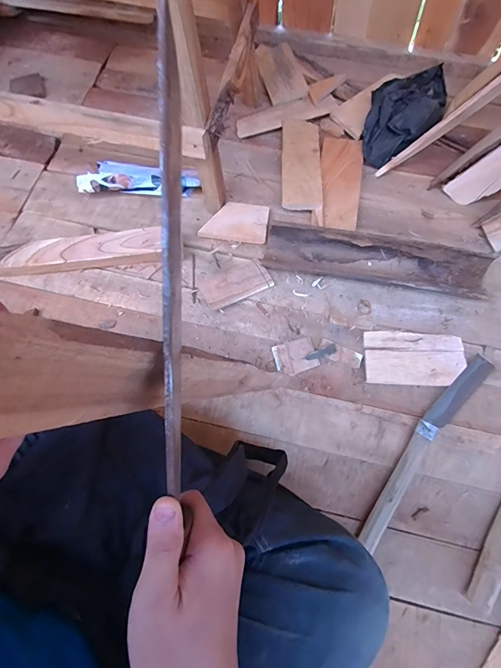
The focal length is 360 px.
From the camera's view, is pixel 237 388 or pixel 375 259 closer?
pixel 237 388

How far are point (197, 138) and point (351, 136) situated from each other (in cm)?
42.3

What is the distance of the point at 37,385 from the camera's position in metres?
0.155

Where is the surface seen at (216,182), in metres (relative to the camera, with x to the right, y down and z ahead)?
(-0.067, -0.297, 0.704)

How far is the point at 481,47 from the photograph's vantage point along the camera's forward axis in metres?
0.922

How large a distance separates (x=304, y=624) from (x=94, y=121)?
0.771 metres

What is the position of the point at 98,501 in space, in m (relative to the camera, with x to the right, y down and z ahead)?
(-0.159, 0.175, 0.375)

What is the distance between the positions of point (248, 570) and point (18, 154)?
3.181 ft

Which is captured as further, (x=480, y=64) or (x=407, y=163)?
(x=480, y=64)

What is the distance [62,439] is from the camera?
37.4 centimetres

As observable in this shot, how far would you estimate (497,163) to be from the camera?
72.2cm

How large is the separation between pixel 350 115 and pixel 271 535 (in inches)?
35.05

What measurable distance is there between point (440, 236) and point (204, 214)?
51.7 cm

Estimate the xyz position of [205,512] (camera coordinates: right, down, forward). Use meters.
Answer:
(-0.030, 0.119, 0.238)

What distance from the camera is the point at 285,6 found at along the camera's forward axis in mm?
942

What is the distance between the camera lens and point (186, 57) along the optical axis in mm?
507

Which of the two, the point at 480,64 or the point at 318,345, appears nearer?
the point at 318,345

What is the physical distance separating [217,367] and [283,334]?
1.230 feet

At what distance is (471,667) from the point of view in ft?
1.618

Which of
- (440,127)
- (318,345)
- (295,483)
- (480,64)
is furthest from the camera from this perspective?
(480,64)

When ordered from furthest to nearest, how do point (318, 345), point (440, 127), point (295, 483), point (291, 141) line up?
point (291, 141) > point (440, 127) > point (318, 345) > point (295, 483)

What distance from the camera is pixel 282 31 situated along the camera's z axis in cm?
94.2

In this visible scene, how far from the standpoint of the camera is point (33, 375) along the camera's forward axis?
0.487ft
